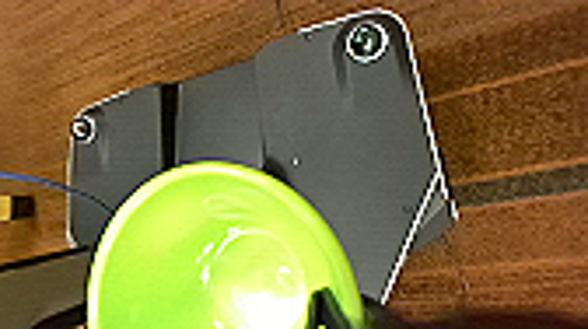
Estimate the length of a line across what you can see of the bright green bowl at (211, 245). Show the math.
Real size ≈ 10.4 cm
Edge pixels: (99, 245), (341, 245)
Apparent size = 341 − 99 = 242 px
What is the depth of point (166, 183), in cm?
15.1
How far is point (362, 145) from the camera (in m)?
0.42
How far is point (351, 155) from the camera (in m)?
0.42
